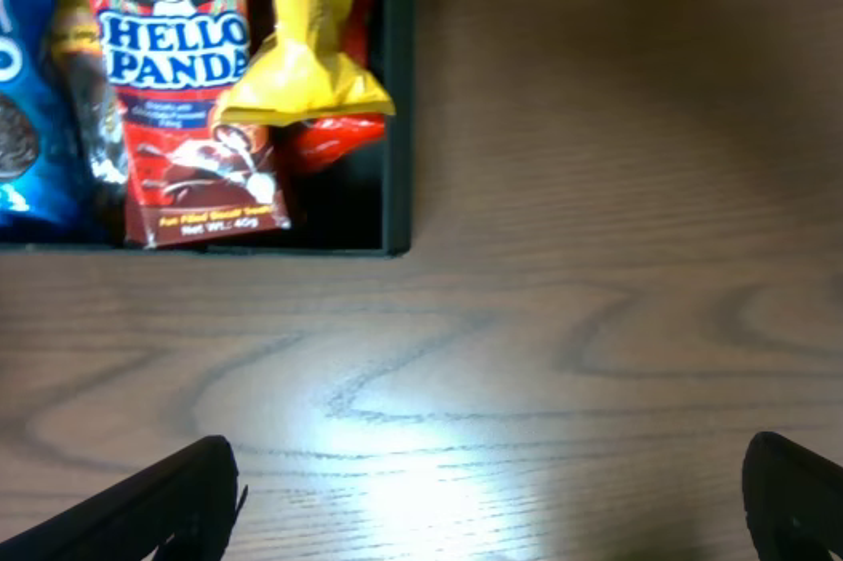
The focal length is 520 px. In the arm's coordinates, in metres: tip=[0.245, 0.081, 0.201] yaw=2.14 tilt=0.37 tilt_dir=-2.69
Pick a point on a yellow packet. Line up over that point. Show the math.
Yellow packet: pixel (303, 82)
Where the gripper would land: (467, 322)
Offset right in the picture ≈ -0.064 m
Offset up in the picture ≈ 0.105 m
Picture right, in the arm's axes = (cos(yaw), sin(yaw)) = (cos(2.14), sin(2.14)) = (-0.539, 0.842)
Picture up, in the arm's axes = (-sin(yaw), cos(yaw)) = (-0.842, -0.539)
Move = offset right × picture right + offset up × picture up = -0.064 × (-0.539, 0.842) + 0.105 × (-0.842, -0.539) = (-0.054, -0.110) m
New position = tip + move = (0.245, 0.081) + (-0.054, -0.110) = (0.191, -0.029) m
Distance to move = √((-0.054)² + (-0.110)²) = 0.123 m
Lined up already (within 0.02 m)? 0.123 ≥ 0.02, so no
